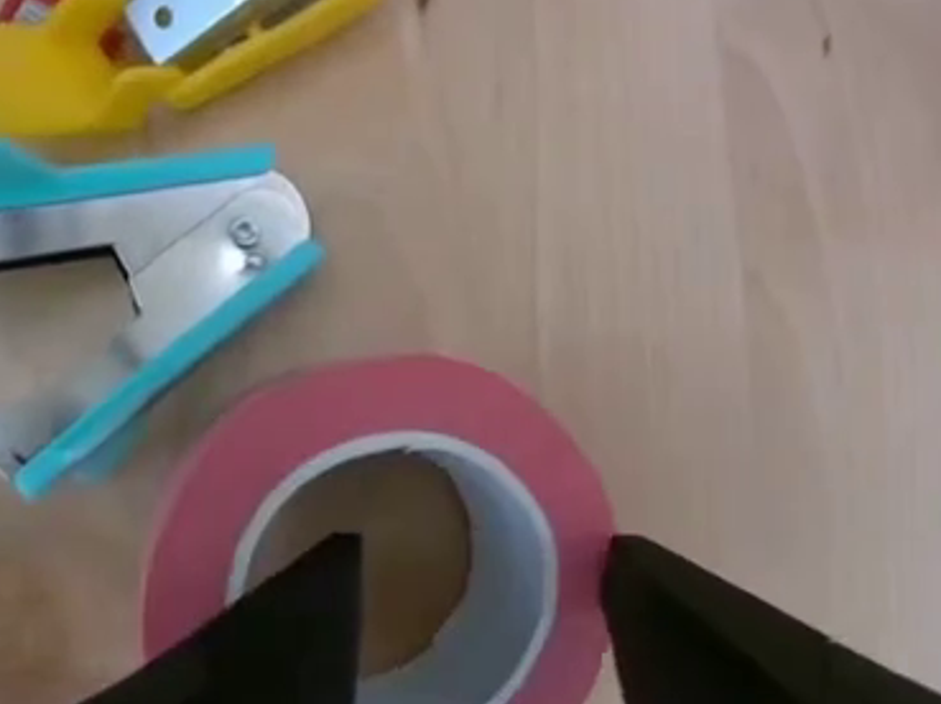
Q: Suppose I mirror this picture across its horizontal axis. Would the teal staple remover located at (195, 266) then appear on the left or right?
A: left
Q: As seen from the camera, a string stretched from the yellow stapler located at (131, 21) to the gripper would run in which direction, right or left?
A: right
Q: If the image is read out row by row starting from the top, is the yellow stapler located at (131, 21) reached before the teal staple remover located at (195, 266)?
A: yes
